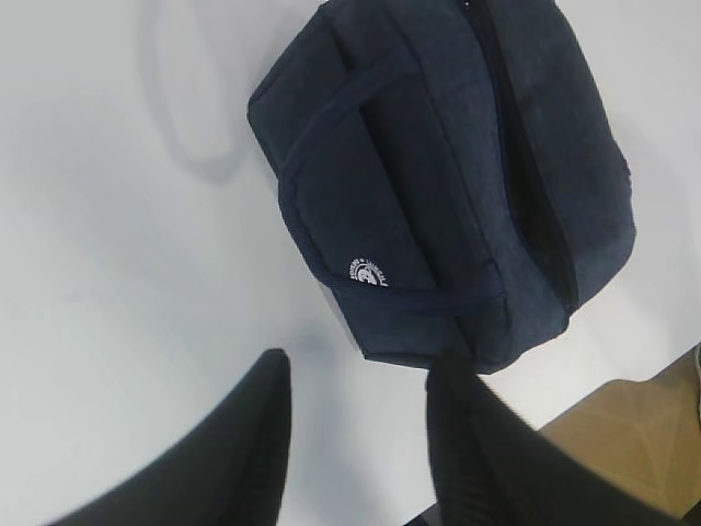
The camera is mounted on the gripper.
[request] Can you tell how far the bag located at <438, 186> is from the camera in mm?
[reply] 277
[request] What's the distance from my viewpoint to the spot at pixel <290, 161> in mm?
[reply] 283
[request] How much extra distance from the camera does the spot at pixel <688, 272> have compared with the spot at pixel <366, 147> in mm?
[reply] 299
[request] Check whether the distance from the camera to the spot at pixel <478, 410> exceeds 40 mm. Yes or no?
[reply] Yes.
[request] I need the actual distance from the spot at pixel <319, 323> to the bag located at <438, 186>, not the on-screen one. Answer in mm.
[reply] 189
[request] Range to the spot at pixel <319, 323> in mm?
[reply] 426
